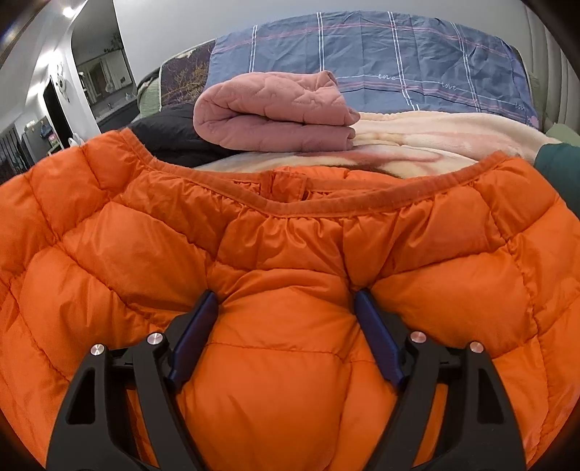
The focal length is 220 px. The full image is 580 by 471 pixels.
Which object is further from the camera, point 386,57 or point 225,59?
point 225,59

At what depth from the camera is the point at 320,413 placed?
5.6 cm

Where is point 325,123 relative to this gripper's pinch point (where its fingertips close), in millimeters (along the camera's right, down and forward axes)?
(47, -175, 119)

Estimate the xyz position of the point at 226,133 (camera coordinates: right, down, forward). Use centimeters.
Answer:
(-7.8, -13.1, 25.8)

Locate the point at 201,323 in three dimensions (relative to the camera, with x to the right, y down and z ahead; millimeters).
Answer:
(-38, 39, 88)

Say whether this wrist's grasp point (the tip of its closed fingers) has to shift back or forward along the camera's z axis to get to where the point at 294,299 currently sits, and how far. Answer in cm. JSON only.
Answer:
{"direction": "back", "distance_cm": 3.1}

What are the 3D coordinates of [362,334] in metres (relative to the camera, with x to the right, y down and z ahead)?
(0.034, 0.045, 0.090)

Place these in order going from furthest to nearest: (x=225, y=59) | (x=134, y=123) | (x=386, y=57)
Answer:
1. (x=225, y=59)
2. (x=386, y=57)
3. (x=134, y=123)

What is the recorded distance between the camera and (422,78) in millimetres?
553

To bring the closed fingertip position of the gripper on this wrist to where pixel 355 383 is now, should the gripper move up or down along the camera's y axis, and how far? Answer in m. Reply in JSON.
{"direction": "down", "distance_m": 0.019}

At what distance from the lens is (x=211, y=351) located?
0.080 meters

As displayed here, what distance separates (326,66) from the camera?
0.677m

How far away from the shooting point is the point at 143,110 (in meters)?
1.076

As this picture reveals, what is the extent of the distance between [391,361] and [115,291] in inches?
5.14

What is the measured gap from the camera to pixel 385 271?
10.3 centimetres

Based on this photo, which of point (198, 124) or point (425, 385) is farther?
point (198, 124)

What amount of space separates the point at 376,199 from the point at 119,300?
140mm

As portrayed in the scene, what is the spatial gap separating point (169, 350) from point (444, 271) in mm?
121

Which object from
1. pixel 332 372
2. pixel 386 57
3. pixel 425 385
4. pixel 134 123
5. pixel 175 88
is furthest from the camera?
pixel 175 88

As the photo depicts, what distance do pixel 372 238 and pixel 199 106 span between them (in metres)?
0.260

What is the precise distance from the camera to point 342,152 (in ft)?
0.816

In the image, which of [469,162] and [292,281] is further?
[469,162]

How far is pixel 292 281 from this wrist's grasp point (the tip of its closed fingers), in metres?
0.028

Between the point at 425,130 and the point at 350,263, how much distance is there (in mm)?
450

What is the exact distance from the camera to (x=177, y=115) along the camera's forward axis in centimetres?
31.1

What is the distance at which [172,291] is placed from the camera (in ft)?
0.339

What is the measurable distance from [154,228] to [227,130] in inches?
7.78
